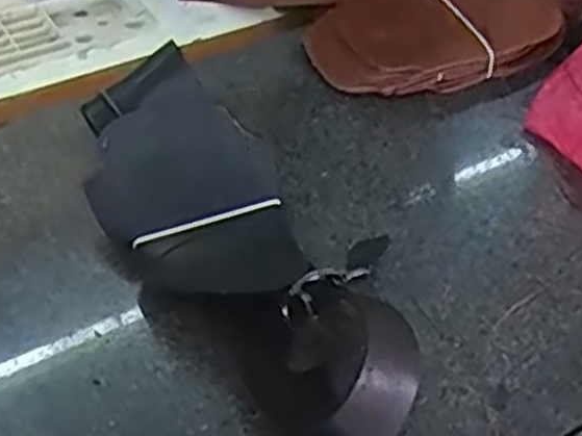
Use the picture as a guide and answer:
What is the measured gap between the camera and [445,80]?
574mm

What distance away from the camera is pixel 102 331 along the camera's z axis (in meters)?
0.414

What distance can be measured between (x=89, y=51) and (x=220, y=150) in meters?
0.219

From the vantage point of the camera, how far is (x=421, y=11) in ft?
1.942

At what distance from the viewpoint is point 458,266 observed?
45.6cm

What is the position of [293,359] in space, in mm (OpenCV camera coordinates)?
(1, 68, 390)

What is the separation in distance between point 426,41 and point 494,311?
0.219 metres

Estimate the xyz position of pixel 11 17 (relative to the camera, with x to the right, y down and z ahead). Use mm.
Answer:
(-226, -163, 664)

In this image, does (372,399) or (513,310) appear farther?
(513,310)

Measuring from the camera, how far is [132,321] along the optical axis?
1.375 feet

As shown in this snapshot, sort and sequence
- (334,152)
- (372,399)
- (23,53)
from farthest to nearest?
(23,53) → (334,152) → (372,399)

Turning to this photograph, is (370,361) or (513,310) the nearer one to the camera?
(370,361)

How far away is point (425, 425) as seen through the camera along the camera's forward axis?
1.256ft

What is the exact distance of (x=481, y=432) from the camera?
38.0cm

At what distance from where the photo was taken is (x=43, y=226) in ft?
1.523

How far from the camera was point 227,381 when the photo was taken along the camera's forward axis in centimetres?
39.3

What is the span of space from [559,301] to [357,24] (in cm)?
26.2

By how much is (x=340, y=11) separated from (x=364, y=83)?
3.04 inches

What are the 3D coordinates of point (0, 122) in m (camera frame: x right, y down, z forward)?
(-0.196, -0.065, 0.552)

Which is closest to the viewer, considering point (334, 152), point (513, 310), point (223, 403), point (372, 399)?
point (372, 399)

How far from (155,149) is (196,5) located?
261 mm

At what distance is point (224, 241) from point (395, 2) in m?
0.258
